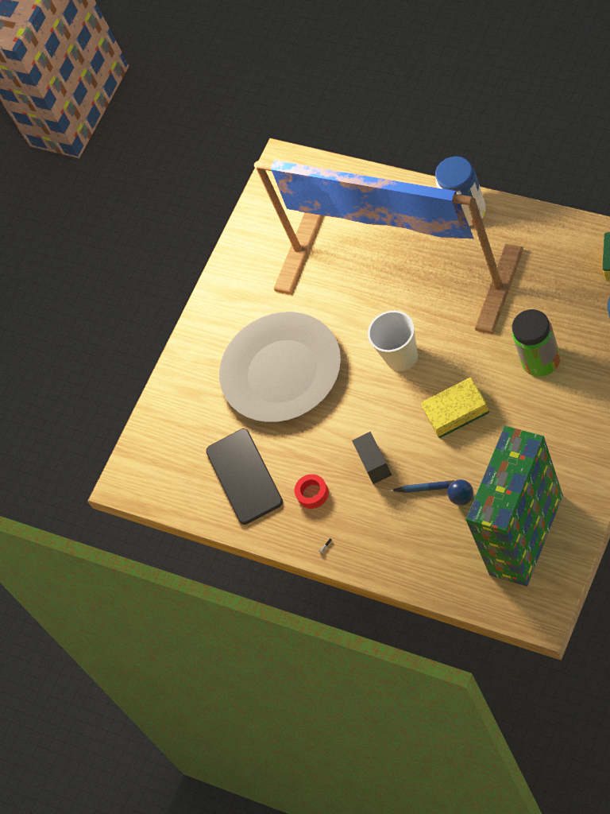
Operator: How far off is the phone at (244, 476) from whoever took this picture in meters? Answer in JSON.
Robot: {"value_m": 3.2}
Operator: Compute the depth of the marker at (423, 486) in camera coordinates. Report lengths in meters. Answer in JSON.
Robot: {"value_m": 3.1}
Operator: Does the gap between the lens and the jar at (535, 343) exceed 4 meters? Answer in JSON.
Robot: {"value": false}
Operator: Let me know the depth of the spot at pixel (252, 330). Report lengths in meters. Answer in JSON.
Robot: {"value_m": 3.3}
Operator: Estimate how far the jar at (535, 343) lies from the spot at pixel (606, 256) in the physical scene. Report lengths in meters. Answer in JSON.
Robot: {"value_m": 0.2}
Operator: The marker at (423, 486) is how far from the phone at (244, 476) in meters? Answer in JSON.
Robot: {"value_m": 0.3}
